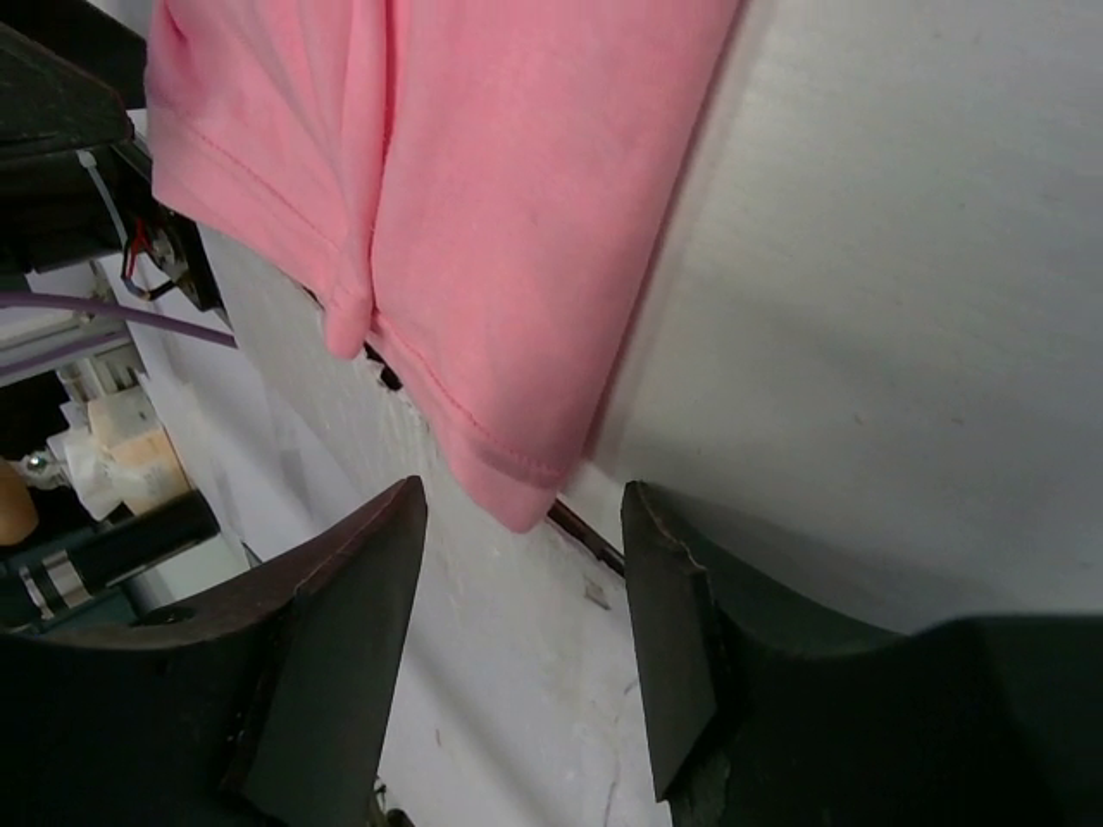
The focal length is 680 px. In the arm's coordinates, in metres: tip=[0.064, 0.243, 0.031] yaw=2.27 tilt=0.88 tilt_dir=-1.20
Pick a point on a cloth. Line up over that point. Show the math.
Cloth: pixel (454, 164)
Going straight down, the gripper lands at: (544, 486)
Gap right in the image ≈ -0.030 m
Gap up in the image ≈ 0.064 m
Image right, in the arm's axes = (cos(yaw), sin(yaw)) = (cos(2.27), sin(2.27)) = (-0.644, 0.765)
Image up, in the arm's axes = (-sin(yaw), cos(yaw)) = (-0.765, -0.644)
Move = gap right * image right + gap up * image up = -0.030 * (-0.644, 0.765) + 0.064 * (-0.765, -0.644) = (-0.030, -0.064) m
New position = tip + move = (0.064, 0.243) + (-0.030, -0.064) = (0.034, 0.179) m
Length of the move = sqrt((-0.030)^2 + (-0.064)^2) = 0.071 m
Lined up before the move (within 0.02 m)? 0.071 >= 0.02, so no
